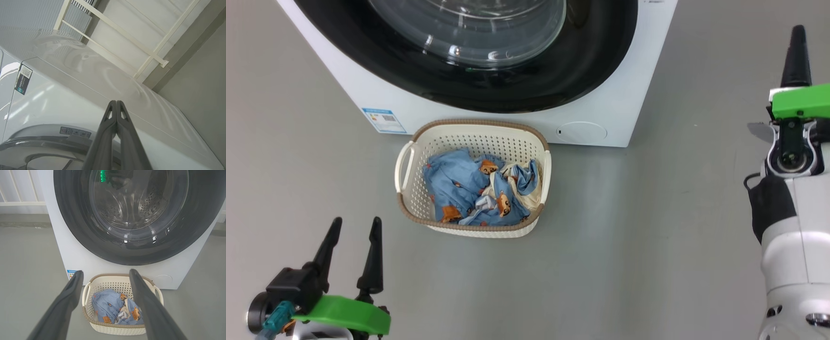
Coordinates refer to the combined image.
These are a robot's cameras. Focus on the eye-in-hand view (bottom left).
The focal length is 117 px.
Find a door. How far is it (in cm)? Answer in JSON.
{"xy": [76, 229], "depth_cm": 39.3}
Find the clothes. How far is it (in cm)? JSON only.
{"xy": [105, 309], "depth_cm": 46.9}
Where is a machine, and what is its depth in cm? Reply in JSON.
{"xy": [76, 255], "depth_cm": 49.9}
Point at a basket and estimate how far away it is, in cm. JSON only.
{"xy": [98, 323], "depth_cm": 36.6}
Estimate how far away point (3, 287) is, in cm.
61.9
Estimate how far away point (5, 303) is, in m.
0.55
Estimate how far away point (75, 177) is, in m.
0.32
